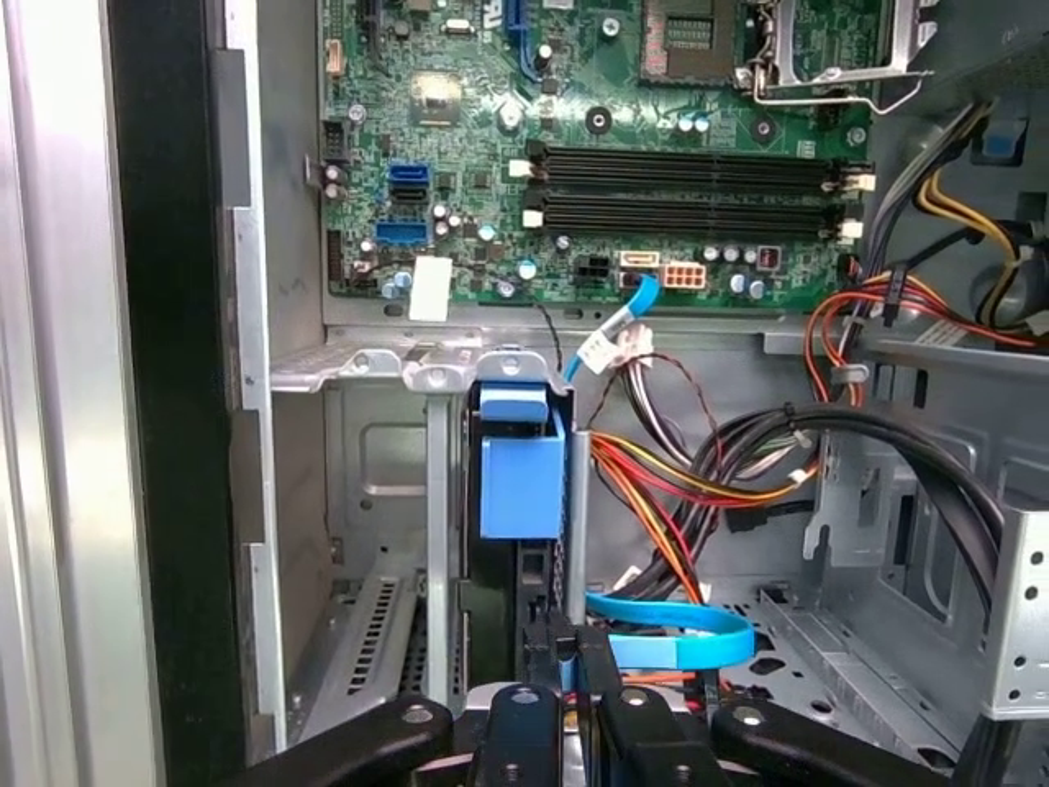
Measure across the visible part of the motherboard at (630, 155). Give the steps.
True span ≈ 24.3 cm
Edge pixels: (322, 155), (864, 155)
Apparent span = 864 - 322 = 542 px
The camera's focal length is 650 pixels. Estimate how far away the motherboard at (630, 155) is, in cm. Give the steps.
Distance = focal length * true span / apparent span = 650 * 24.3 / 542 = 29.1 cm
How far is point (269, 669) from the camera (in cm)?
15.8
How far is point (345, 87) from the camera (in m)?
0.277
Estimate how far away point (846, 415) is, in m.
0.260
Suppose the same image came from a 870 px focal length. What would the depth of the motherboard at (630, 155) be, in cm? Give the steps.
Distance = focal length * true span / apparent span = 870 * 24.3 / 542 = 39.0 cm
